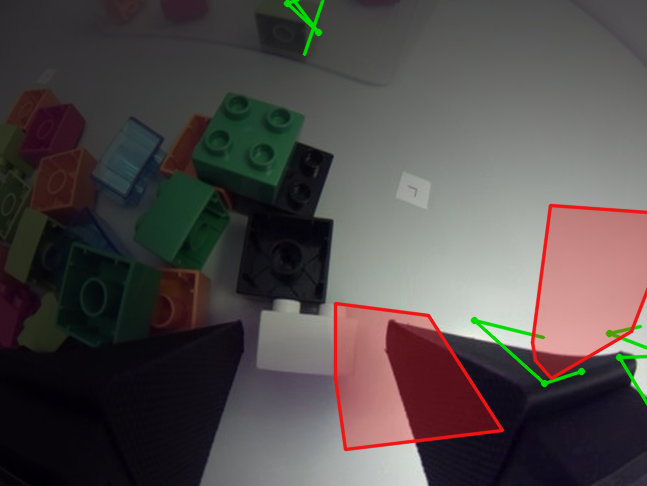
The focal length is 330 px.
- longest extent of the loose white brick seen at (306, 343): 1.2 in
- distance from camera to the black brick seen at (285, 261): 4.8 in
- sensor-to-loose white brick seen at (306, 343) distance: 4.0 in
